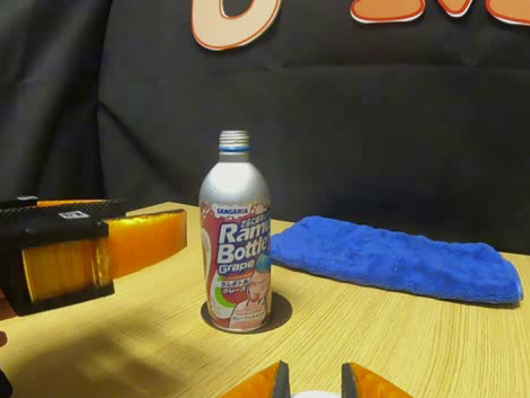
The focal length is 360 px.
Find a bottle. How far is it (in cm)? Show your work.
Location: (235, 201)
Edges: (202, 232), (269, 231)
Span in the image = √((269 − 202)² + (232 − 231)²) = 67 px
Physical span ≈ 5.6 cm
Depth = focal length × physical span ÷ span in the image = 360 × 5.6 ÷ 67 = 30.1 cm
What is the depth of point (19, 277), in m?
0.121
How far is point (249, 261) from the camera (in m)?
0.297
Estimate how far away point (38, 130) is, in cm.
65.5
